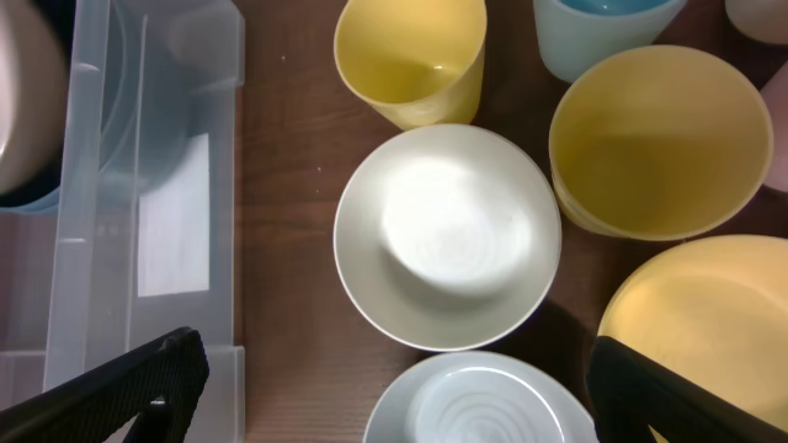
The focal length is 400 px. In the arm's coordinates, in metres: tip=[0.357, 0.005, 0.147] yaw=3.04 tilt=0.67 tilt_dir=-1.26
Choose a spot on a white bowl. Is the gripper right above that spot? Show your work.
White bowl: pixel (447, 225)
Spot straight below the gripper: (462, 325)
Error right in the picture: about -0.011 m
Error up in the picture: about 0.059 m
Picture right, in the arm's axes = (cos(yaw), sin(yaw)) = (cos(3.04), sin(3.04)) = (-0.995, 0.101)
Picture up, in the arm's axes = (-sin(yaw), cos(yaw)) = (-0.101, -0.995)
Move = error right * picture right + error up * picture up = -0.011 * (-0.995, 0.101) + 0.059 * (-0.101, -0.995) = (0.005, -0.060) m
Target = tip + move = (0.357, 0.005) + (0.005, -0.060) = (0.362, -0.055) m
Distance to move = sqrt(0.005^2 + (-0.060)^2) = 0.060 m
Lined up (within 0.02 m)? 0.060 >= 0.02, so no
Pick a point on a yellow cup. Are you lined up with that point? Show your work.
Yellow cup: pixel (409, 42)
Spot straight below the gripper: (462, 325)
Error right in the picture: about -0.027 m
Error up in the picture: about 0.167 m
Picture right, in the arm's axes = (cos(yaw), sin(yaw)) = (cos(3.04), sin(3.04)) = (-0.995, 0.101)
Picture up, in the arm's axes = (-sin(yaw), cos(yaw)) = (-0.101, -0.995)
Move = error right * picture right + error up * picture up = -0.027 * (-0.995, 0.101) + 0.167 * (-0.101, -0.995) = (0.010, -0.169) m
Target = tip + move = (0.357, 0.005) + (0.010, -0.169) = (0.367, -0.164) m
Distance to move = sqrt(0.010^2 + (-0.169)^2) = 0.169 m
Lined up (within 0.02 m)? 0.169 >= 0.02, so no
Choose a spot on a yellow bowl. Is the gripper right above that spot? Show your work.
Yellow bowl: pixel (696, 313)
Spot straight below the gripper: (462, 325)
Error right in the picture: about 0.118 m
Error up in the picture: about 0.008 m
Picture right, in the arm's axes = (cos(yaw), sin(yaw)) = (cos(3.04), sin(3.04)) = (-0.995, 0.101)
Picture up, in the arm's axes = (-sin(yaw), cos(yaw)) = (-0.101, -0.995)
Move = error right * picture right + error up * picture up = 0.118 * (-0.995, 0.101) + 0.008 * (-0.101, -0.995) = (-0.118, 0.004) m
Target = tip + move = (0.357, 0.005) + (-0.118, 0.004) = (0.239, 0.009) m
Distance to move = sqrt((-0.118)^2 + 0.004^2) = 0.118 m
Lined up (within 0.02 m)? 0.118 >= 0.02, so no
